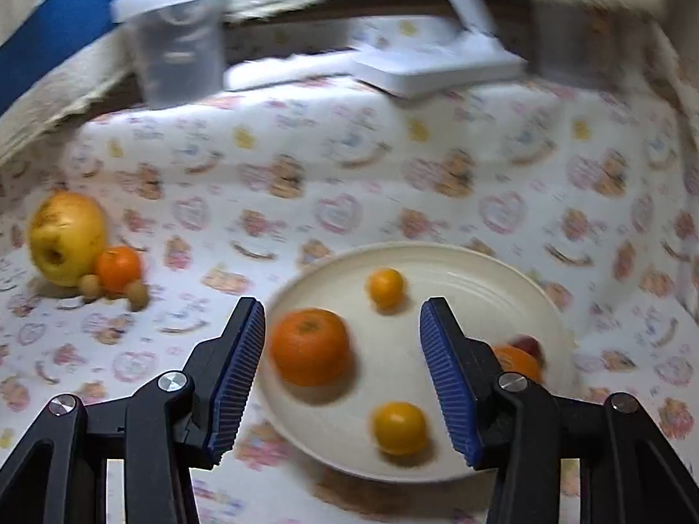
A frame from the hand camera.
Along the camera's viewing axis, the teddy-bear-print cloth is 10.4 in out.
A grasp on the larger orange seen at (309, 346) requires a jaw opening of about 1.8 in.
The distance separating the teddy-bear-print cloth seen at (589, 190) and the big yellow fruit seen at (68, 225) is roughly 17.4 in.
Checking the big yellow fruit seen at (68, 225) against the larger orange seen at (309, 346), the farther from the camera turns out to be the big yellow fruit.
